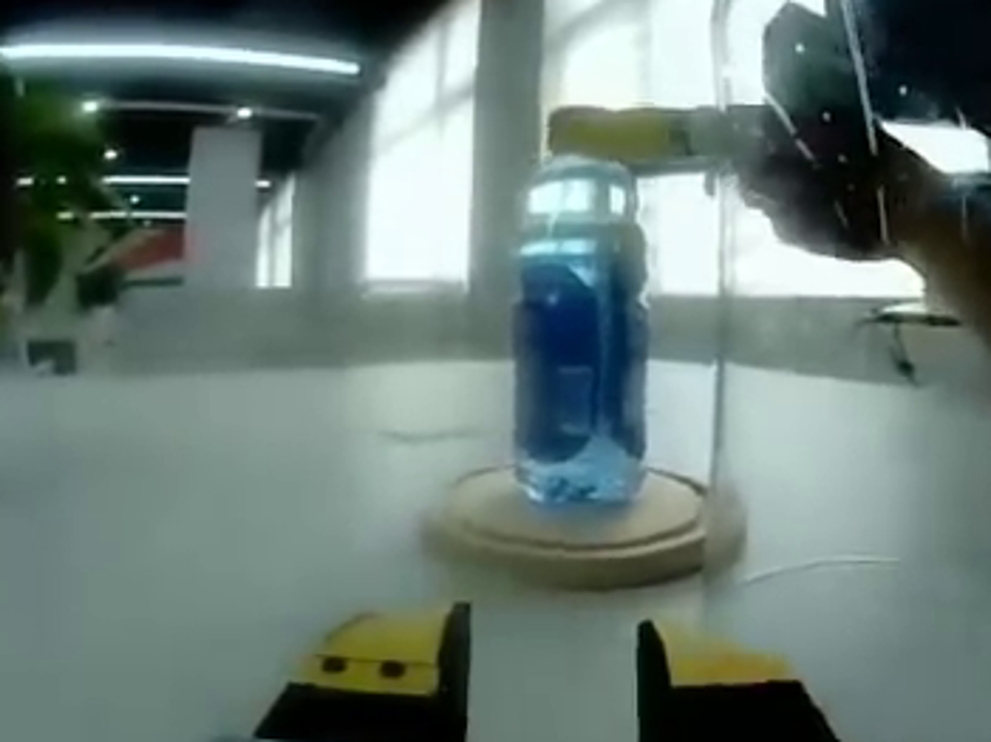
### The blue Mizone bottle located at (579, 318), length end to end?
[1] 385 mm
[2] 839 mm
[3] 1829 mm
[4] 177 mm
4

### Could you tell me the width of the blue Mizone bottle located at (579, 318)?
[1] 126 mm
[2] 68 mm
2

